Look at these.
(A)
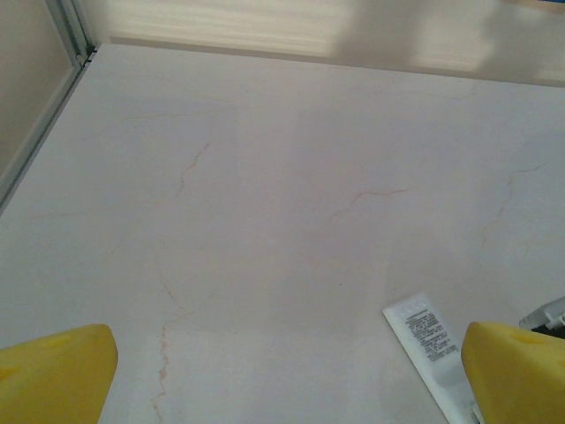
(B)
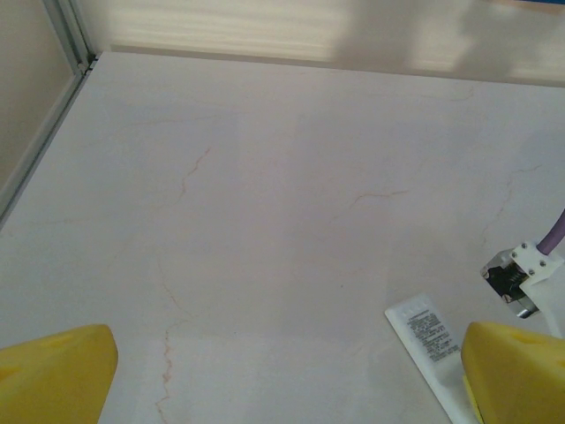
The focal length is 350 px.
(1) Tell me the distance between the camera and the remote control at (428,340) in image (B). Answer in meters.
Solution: Approximately 0.316 m
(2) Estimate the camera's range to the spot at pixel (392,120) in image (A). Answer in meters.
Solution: Approximately 0.521 m
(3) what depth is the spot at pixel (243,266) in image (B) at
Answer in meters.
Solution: Approximately 0.362 m
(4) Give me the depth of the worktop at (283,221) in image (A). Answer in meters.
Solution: Approximately 0.395 m
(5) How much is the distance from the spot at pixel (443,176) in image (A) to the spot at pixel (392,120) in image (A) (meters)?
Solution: Approximately 0.120 m
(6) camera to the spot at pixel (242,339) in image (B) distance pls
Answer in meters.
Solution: Approximately 0.319 m
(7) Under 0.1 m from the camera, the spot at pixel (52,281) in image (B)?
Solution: No
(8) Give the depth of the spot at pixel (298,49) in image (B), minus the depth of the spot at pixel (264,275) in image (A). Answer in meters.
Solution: 0.272 m
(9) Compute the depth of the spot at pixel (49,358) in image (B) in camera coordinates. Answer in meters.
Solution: Approximately 0.072 m
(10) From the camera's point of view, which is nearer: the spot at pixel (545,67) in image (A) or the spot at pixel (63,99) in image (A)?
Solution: The spot at pixel (63,99) in image (A)
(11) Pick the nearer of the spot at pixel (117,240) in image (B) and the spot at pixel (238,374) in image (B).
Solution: The spot at pixel (238,374) in image (B)
